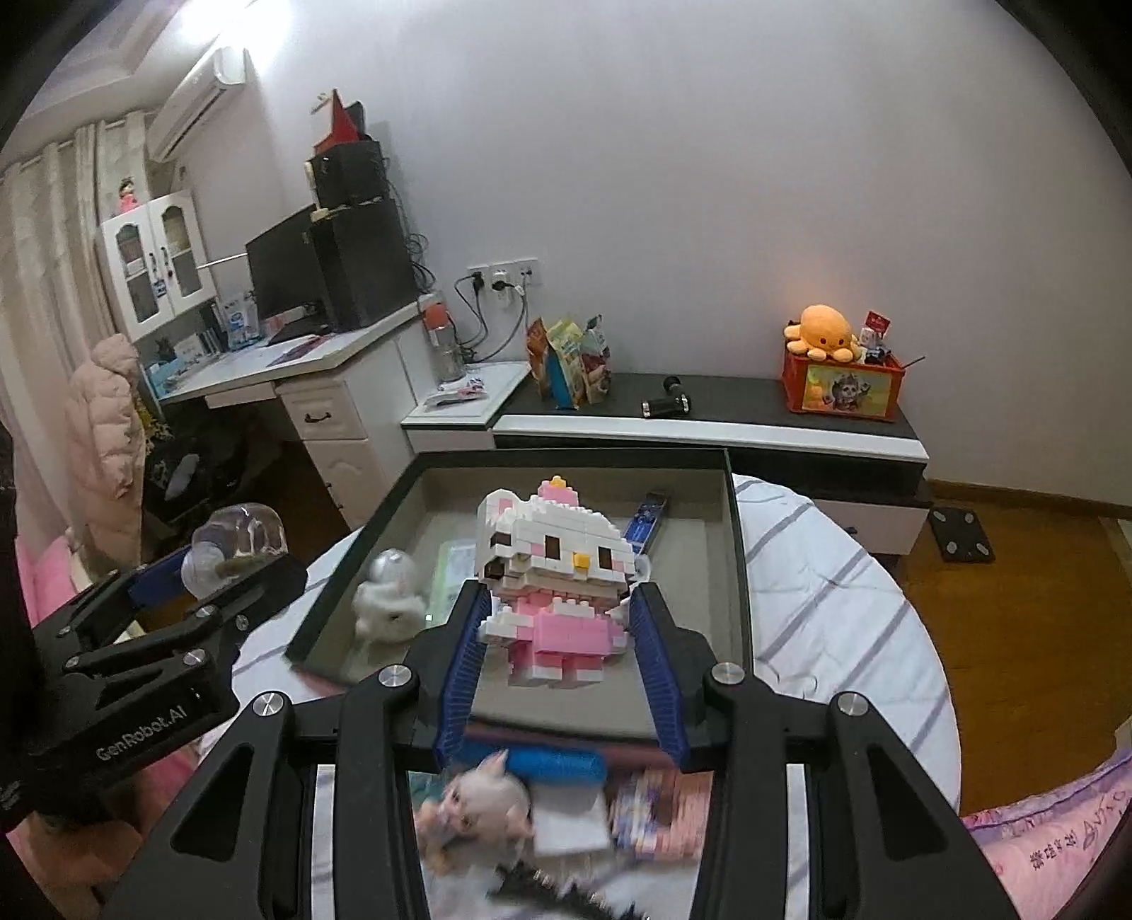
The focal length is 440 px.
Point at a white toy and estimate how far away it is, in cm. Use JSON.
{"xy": [552, 557], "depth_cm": 10.5}
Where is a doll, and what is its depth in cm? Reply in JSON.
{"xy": [485, 803], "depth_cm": 16.3}
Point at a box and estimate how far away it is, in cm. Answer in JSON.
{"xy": [831, 388], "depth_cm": 93.9}
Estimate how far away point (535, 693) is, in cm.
24.9
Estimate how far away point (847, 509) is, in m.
0.934
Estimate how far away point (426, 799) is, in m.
0.181
